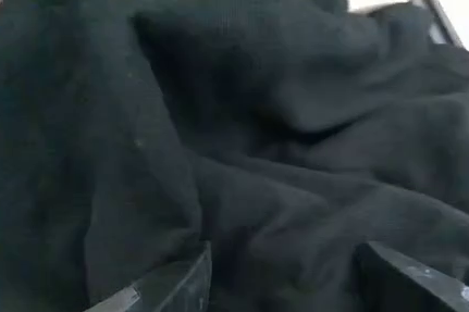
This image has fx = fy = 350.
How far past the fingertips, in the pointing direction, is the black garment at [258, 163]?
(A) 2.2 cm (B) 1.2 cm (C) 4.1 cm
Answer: A
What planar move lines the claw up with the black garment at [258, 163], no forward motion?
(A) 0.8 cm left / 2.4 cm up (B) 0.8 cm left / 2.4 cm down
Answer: A
